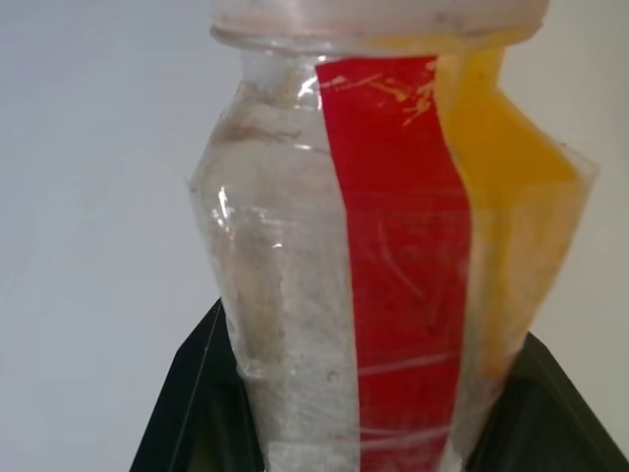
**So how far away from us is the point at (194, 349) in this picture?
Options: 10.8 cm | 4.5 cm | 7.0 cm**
7.0 cm

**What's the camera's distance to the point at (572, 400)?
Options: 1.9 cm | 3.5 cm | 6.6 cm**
6.6 cm

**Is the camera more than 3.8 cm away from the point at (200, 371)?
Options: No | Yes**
Yes

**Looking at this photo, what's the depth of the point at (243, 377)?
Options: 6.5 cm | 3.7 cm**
6.5 cm

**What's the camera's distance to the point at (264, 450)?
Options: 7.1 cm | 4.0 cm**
7.1 cm

